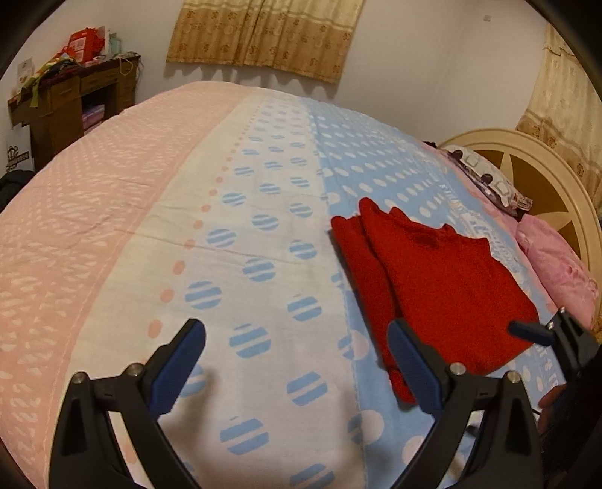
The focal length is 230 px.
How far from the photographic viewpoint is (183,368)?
0.267 ft

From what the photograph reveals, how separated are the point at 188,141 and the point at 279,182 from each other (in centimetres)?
19.7

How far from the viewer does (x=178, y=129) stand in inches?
14.76

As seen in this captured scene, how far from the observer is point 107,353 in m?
0.11

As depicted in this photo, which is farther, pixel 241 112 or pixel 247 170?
pixel 241 112

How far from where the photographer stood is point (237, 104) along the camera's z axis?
1.897 ft

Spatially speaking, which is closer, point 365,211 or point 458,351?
point 458,351

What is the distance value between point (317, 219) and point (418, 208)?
0.826 ft

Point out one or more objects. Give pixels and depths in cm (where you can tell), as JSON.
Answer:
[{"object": "cluttered dark wooden desk", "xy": [67, 101]}, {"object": "tan patterned curtain", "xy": [263, 34]}, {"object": "bed", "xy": [113, 225], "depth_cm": 18.9}, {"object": "cream headboard", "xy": [526, 157]}]

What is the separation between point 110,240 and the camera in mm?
177

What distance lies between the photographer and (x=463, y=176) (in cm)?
90.3

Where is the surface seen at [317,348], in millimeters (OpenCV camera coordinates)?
(18, 72, 172)

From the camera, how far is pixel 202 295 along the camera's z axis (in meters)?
0.18

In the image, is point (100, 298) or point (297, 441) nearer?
point (297, 441)

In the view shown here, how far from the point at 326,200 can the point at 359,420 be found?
0.28 meters

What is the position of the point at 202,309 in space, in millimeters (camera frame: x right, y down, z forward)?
(-73, 41, 168)

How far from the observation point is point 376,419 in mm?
134

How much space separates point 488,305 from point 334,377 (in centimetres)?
28.7
